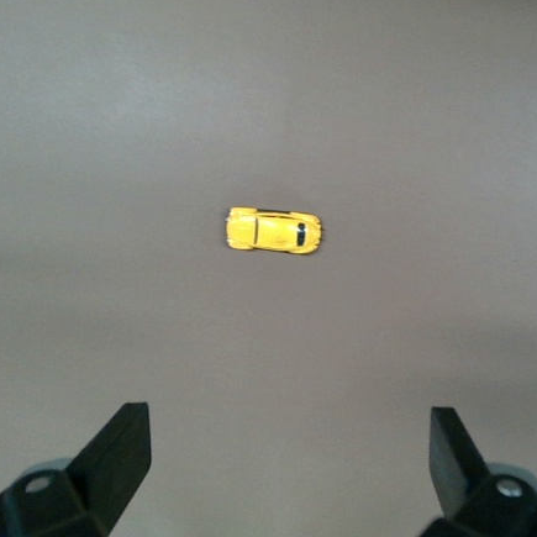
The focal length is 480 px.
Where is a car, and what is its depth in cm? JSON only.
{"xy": [274, 230], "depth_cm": 52.8}
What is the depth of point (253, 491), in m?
0.598
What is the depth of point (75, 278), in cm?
57.2
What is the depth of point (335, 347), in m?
0.573
